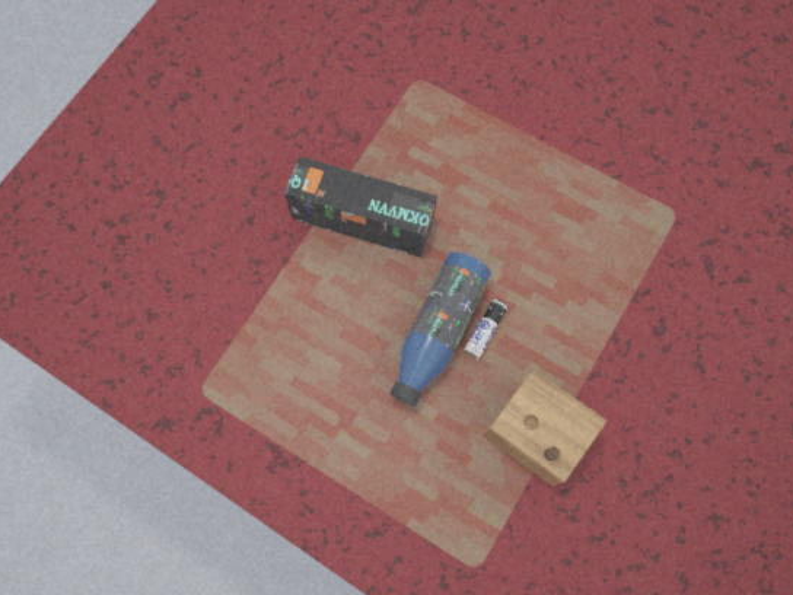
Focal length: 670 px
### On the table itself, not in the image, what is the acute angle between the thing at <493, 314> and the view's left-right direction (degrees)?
60

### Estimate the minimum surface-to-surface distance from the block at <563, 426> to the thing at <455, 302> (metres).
0.070

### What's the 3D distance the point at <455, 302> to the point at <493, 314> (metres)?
0.053

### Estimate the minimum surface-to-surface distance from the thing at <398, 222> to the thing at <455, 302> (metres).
0.027

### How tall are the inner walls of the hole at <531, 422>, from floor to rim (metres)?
0.008

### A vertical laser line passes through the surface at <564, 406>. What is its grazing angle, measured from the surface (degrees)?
90

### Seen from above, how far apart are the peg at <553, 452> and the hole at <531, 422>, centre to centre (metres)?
0.034

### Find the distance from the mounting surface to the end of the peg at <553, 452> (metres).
0.014

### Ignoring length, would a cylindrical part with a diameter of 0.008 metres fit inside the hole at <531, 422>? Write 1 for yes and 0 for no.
1

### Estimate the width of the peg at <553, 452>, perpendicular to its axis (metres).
0.012

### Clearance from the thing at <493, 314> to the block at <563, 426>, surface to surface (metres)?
0.049

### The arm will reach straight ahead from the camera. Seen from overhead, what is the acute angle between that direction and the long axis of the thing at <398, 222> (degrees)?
74

